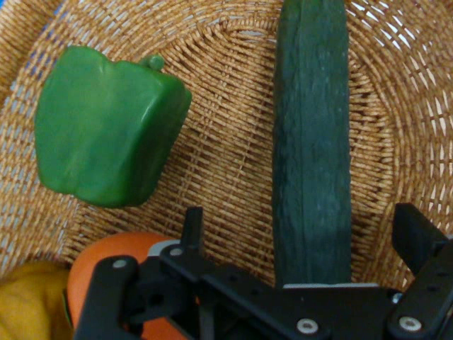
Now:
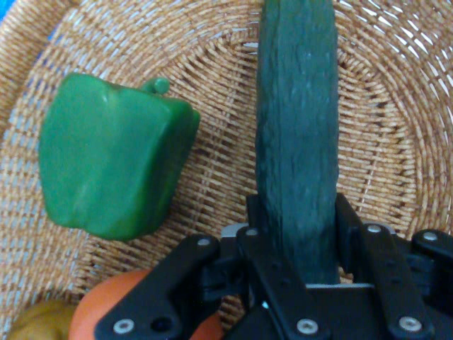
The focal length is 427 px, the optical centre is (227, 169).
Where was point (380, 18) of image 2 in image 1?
[368, 13]
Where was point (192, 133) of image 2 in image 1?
[183, 110]
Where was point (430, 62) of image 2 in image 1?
[412, 56]
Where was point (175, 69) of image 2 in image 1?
[173, 52]
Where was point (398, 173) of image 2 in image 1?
[376, 160]
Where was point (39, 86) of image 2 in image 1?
[41, 57]
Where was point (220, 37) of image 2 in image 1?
[217, 23]
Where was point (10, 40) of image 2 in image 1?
[18, 11]
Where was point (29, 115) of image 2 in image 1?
[30, 84]
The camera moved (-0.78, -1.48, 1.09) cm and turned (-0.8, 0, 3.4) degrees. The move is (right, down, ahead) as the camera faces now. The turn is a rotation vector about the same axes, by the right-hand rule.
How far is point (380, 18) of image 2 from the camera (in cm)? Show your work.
In image 1: (368, 13)
Lens distortion: small
With the camera's turn undone = (368, 13) rotated by (0.8, 0, -3.4) degrees = (359, -2)
Disparity in x = 359 − 380 = -21 px
Pixels from centre = 359 − 227 = 132 px
Depth = (focal length × move right − pixels from centre × move ahead) / disparity = (427 × (-0.78) − 132 × 1.09) / (-21) = (-333.06 − 143.88) / (-21) = -476.94 / (-21) = 22.7 cm
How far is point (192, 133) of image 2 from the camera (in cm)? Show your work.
In image 1: (183, 110)
Lens distortion: small
With the camera's turn undone = (183, 110) rotated by (0.8, 0, -3.4) degrees = (179, 107)
Disparity in y = 107 − 133 = -26 px
Pixels from centre = 107 − 169 = -62 px
Depth = (focal length × move down − pixels from centre × move ahead) / disparity = (427 × (-1.48) − (-62) × 1.09) / (-26) = (-631.96 − (-67.58)) / (-26) = -564.38 / (-26) = 21.7 cm
